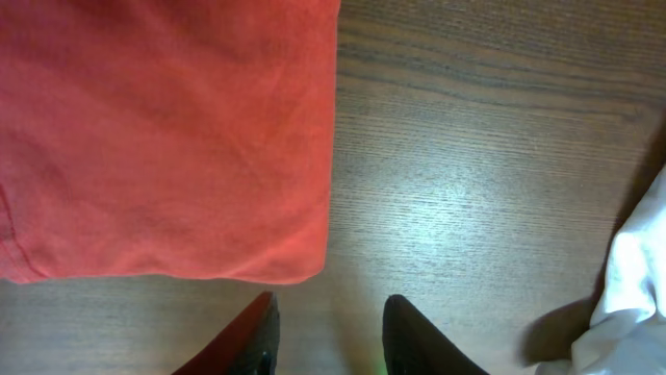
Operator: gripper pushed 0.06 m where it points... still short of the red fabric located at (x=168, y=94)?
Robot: yes
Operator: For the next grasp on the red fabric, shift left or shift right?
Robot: left
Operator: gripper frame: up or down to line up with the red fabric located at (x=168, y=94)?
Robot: up
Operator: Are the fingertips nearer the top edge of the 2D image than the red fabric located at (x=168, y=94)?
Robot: no
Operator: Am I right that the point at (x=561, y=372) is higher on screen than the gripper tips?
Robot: no
